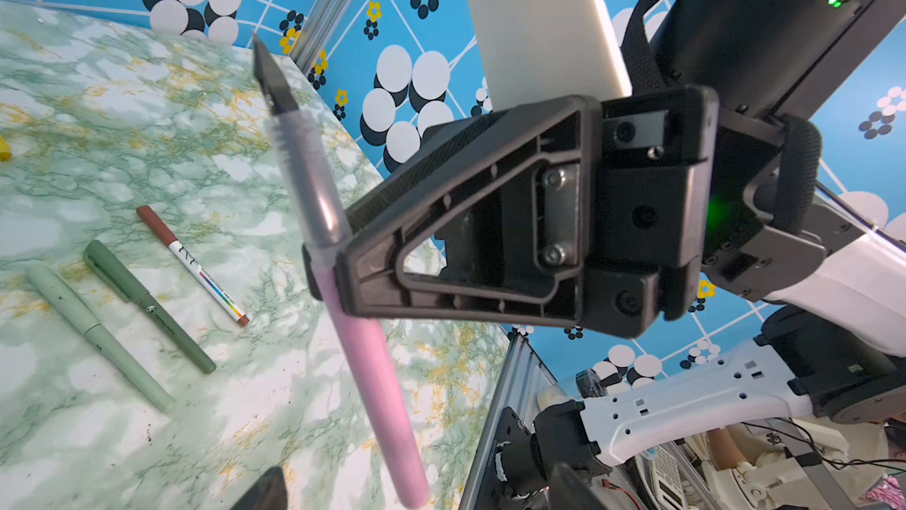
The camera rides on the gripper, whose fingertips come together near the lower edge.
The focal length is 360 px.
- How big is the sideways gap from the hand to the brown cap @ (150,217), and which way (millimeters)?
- left by 249 mm
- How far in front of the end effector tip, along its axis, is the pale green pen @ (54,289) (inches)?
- 6.7 in
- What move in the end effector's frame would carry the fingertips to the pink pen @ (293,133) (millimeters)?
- left by 24 mm, up by 80 mm and forward by 17 mm
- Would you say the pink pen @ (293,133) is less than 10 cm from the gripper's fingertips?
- yes
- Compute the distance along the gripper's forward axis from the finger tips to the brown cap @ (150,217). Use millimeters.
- 269 mm
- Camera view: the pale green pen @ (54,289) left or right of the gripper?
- left
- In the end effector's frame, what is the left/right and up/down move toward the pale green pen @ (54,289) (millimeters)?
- left by 260 mm and down by 36 mm
